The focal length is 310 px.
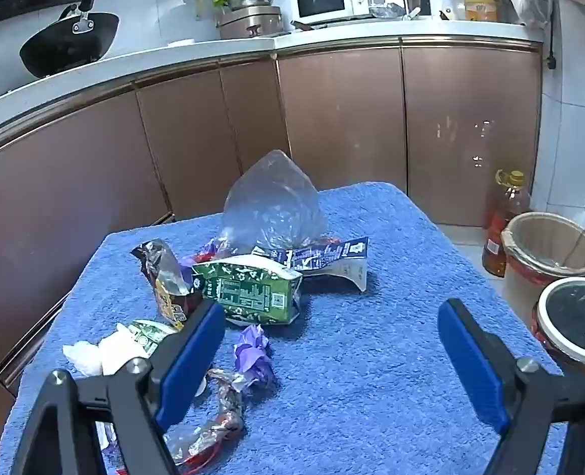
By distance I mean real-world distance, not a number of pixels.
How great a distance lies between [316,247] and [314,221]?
3.9 cm

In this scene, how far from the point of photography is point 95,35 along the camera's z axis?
0.56 metres

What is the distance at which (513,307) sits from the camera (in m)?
0.63

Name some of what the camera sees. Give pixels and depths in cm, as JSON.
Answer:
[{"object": "green carton", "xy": [248, 289], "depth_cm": 29.5}, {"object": "purple wad", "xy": [254, 356], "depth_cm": 23.3}]

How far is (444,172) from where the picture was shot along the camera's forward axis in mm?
917

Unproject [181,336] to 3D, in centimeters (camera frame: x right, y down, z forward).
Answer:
(-3.5, 3.1, 9.0)

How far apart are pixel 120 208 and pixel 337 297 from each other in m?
0.50

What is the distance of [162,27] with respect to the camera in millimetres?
1077

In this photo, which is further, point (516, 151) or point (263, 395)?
point (516, 151)

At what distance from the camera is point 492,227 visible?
0.83 m

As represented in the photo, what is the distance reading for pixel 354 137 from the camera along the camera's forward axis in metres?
1.00

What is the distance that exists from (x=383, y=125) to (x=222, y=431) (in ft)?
3.16

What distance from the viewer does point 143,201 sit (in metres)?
0.63

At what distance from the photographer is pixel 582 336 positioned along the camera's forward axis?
394 mm

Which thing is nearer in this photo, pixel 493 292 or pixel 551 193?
pixel 493 292

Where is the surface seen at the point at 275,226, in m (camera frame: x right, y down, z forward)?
(-0.020, -0.013, 0.372)

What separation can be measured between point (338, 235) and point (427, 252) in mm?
124
